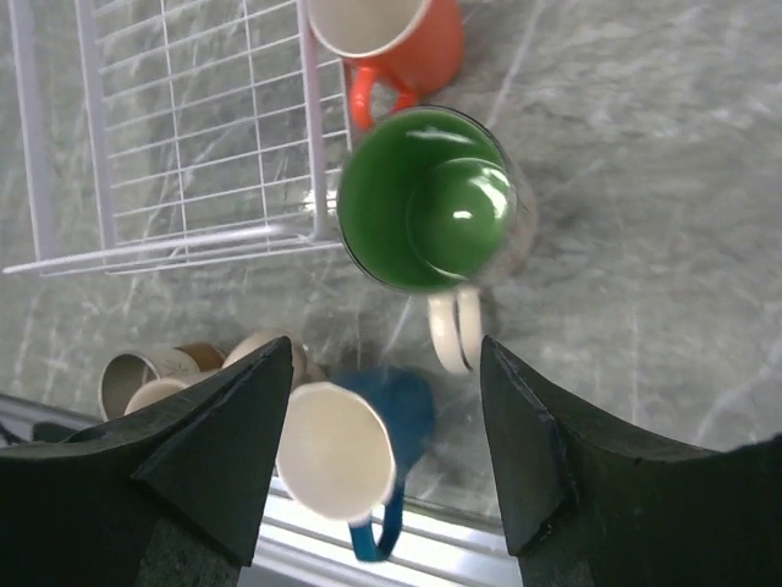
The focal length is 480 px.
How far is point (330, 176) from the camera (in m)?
0.40
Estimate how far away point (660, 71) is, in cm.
30.8
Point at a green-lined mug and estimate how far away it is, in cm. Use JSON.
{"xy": [420, 202], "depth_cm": 35.9}
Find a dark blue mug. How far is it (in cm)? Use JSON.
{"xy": [353, 445], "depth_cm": 28.8}
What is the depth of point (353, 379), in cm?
29.5
